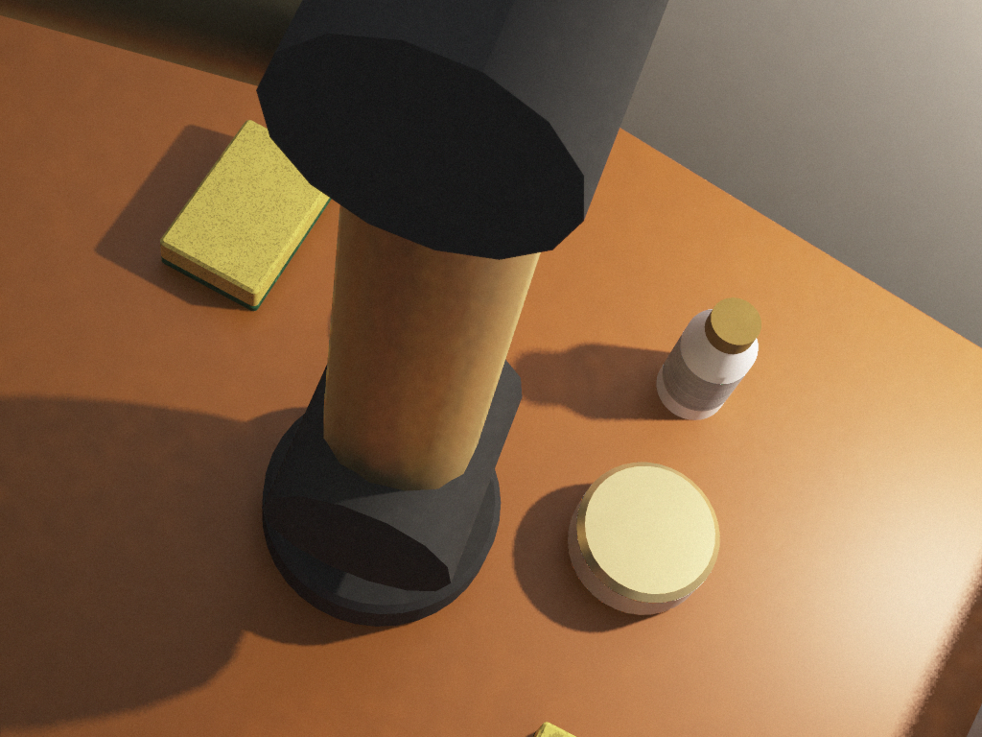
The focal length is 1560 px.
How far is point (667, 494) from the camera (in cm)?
90.8
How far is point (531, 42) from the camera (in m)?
0.423
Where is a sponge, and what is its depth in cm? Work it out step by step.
Position in the image: (244, 220)
Edge pixels: (199, 185), (297, 250)
Size in pixels = sqrt((297 - 199)^2 + (250 - 185)^2) = 118 px
True size ≈ 7.1 cm
Distance = focal length * true size / size in pixels = 1560 * 7.1 / 118 = 93.9 cm
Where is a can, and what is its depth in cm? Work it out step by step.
Position in the image: (643, 538)
Edge pixels: (589, 591), (695, 485)
Size in pixels = sqrt((695 - 589)^2 + (591 - 485)^2) = 150 px
True size ≈ 8.8 cm
Distance = focal length * true size / size in pixels = 1560 * 8.8 / 150 = 91.5 cm
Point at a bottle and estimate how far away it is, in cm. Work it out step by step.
Position in the image: (710, 359)
Edge pixels: (680, 337), (742, 378)
Size in pixels = sqrt((742 - 680)^2 + (378 - 337)^2) = 74 px
True size ≈ 4.3 cm
Distance = focal length * true size / size in pixels = 1560 * 4.3 / 74 = 90.6 cm
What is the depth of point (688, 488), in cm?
91.2
